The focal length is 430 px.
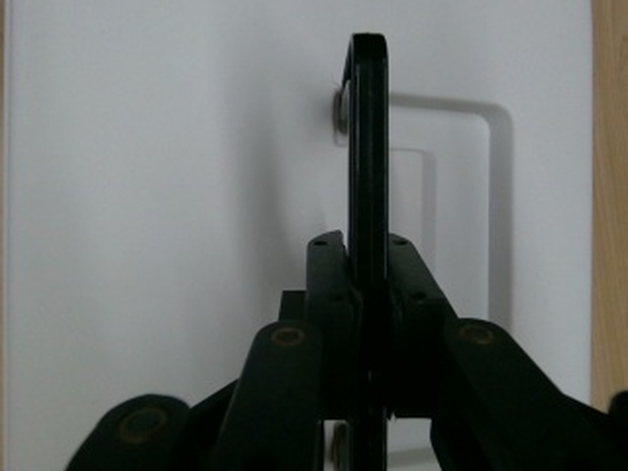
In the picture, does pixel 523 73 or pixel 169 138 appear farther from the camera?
pixel 523 73

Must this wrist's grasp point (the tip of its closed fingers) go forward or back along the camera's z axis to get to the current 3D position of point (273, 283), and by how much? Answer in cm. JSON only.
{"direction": "forward", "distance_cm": 14.9}

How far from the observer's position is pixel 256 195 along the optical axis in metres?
0.260

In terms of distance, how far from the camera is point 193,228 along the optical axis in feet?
0.832

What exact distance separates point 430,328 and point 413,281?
0.038 ft

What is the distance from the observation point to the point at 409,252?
0.332ft

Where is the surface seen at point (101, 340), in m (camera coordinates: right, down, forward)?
(-0.122, 0.060, 0.245)

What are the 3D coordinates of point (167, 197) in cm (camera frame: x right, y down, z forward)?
(-8.6, -2.2, 25.1)

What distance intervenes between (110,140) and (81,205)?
40 mm

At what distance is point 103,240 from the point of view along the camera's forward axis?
0.801ft

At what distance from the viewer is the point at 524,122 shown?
289 mm

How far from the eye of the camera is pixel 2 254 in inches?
9.35

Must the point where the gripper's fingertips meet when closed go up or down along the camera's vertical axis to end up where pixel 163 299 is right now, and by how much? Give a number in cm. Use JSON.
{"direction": "down", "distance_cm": 2.9}

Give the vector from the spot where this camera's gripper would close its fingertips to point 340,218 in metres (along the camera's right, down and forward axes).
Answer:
(0.006, -0.019, 0.154)

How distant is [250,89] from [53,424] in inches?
8.90

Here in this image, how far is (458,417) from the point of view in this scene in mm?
66

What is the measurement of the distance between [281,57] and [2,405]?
0.842 feet

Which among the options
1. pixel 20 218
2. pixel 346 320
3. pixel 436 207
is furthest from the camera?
pixel 436 207

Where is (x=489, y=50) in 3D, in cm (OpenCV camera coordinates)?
(11.8, -12.4, 28.3)

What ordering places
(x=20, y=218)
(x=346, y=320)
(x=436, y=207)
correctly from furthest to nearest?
(x=436, y=207)
(x=20, y=218)
(x=346, y=320)

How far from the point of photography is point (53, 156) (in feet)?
0.778

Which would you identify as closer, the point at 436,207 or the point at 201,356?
the point at 201,356

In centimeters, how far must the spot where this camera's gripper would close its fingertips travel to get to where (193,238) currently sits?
16.4

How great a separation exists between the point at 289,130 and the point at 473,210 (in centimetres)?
13.5

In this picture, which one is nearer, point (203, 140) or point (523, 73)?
point (203, 140)

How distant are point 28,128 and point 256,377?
24.0cm

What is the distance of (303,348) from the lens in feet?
0.226
